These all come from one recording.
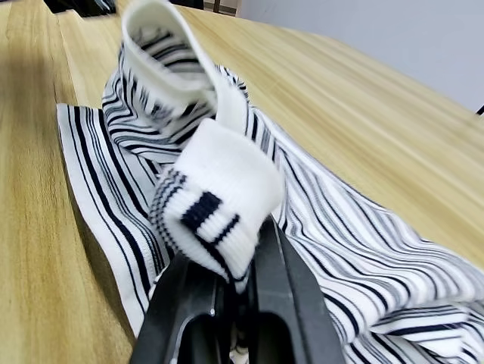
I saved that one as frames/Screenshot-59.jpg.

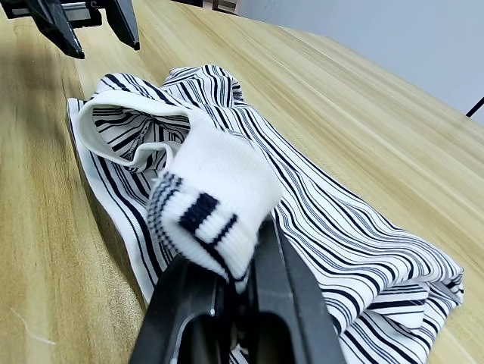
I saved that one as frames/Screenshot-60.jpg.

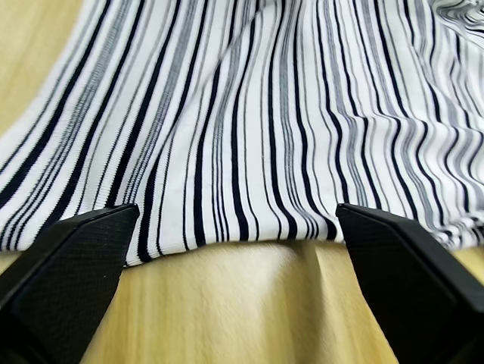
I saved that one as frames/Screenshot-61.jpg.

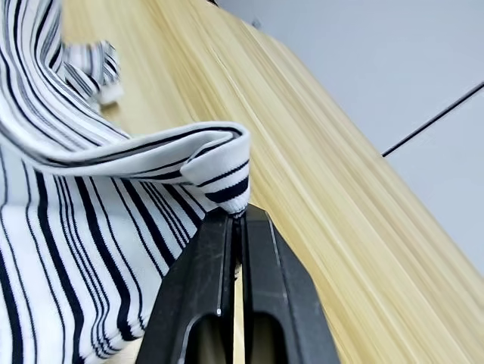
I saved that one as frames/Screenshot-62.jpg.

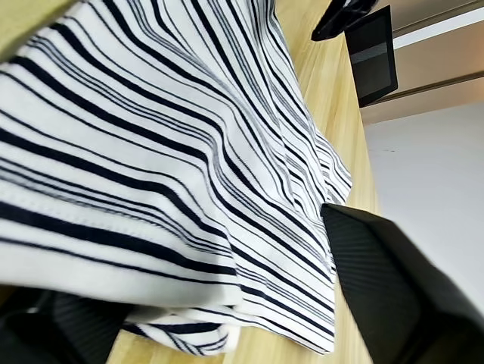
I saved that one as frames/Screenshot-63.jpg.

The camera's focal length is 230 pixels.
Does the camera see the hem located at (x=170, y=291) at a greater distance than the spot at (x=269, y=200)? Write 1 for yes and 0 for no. 0
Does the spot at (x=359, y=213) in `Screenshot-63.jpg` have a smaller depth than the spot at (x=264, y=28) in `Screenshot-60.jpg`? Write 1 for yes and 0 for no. 1
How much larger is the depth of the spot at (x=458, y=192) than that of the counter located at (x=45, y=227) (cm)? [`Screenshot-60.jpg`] approximately 18.1 centimeters
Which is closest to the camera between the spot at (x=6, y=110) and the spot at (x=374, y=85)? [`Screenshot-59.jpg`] the spot at (x=6, y=110)
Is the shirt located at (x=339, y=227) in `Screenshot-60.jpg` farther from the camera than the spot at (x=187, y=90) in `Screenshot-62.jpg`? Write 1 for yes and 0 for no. 0
